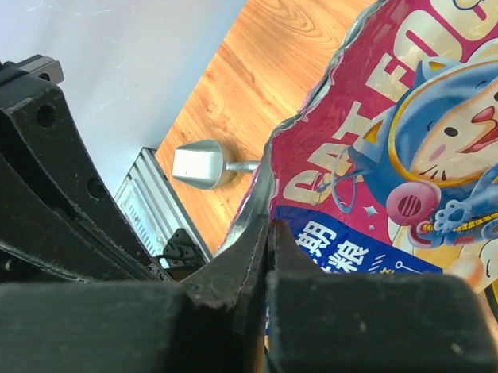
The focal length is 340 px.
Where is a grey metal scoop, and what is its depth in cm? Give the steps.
Position in the image: (206, 168)
Edge pixels: (202, 189), (222, 145)
Size in pixels = sqrt((222 - 202)^2 + (189 - 145)^2) = 48 px
Physical size ≈ 8.1 cm
Distance from the camera = focal length * physical size / size in pixels = 340 * 8.1 / 48 = 57.4 cm
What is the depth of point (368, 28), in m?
0.12
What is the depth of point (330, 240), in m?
0.18
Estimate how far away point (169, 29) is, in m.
0.57
